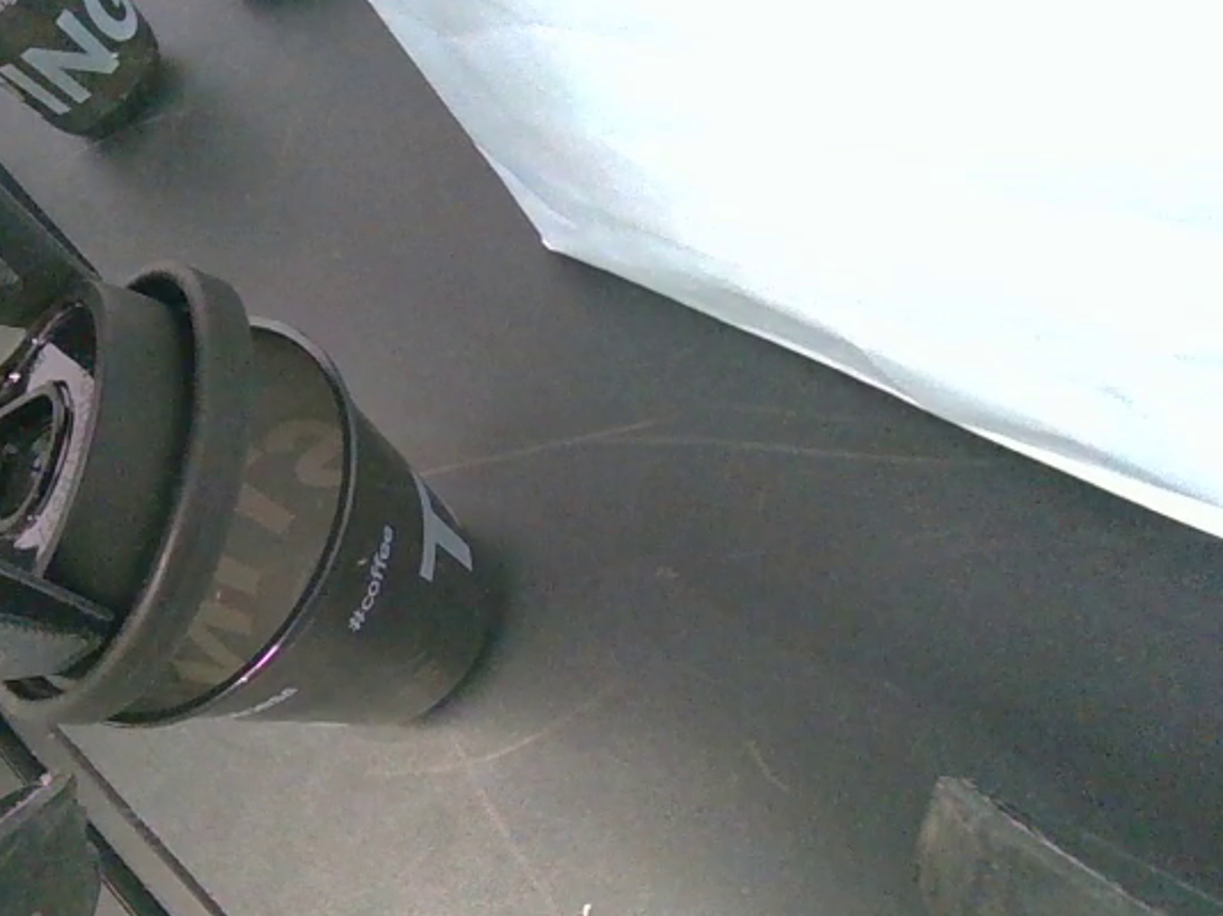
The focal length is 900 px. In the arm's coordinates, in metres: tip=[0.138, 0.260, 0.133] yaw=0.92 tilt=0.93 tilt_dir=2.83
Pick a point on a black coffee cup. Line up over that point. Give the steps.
Black coffee cup: pixel (340, 575)
Going straight down, the gripper lands at: (734, 865)
Gap right in the picture ≈ -0.050 m
Gap up in the picture ≈ 0.050 m
Picture right, in the arm's axes = (cos(yaw), sin(yaw)) = (cos(0.92), sin(0.92)) = (0.606, 0.796)
Picture up, in the arm's axes = (-sin(yaw), cos(yaw)) = (-0.796, 0.606)
Move = gap right * picture right + gap up * picture up = -0.050 * (0.606, 0.796) + 0.050 * (-0.796, 0.606) = (-0.070, -0.010) m
New position = tip + move = (0.138, 0.260) + (-0.070, -0.010) = (0.068, 0.250) m
Length of the move = sqrt((-0.070)^2 + (-0.010)^2) = 0.071 m
Lined up to begin with (within 0.02 m)? 0.071 >= 0.02, so no
